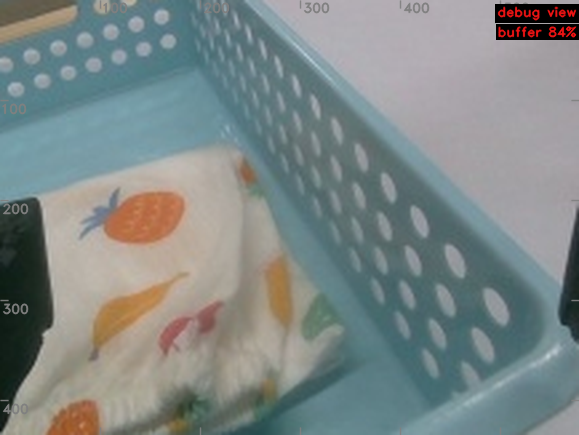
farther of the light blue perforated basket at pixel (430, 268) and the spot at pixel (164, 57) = the spot at pixel (164, 57)
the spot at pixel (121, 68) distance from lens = 12.8 in
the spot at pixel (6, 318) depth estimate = 3.1 in
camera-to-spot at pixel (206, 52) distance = 12.1 in
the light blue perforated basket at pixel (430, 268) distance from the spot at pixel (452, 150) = 5.3 in
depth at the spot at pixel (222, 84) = 11.7 in
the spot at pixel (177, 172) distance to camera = 10.0 in
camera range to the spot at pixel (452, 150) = 11.1 in
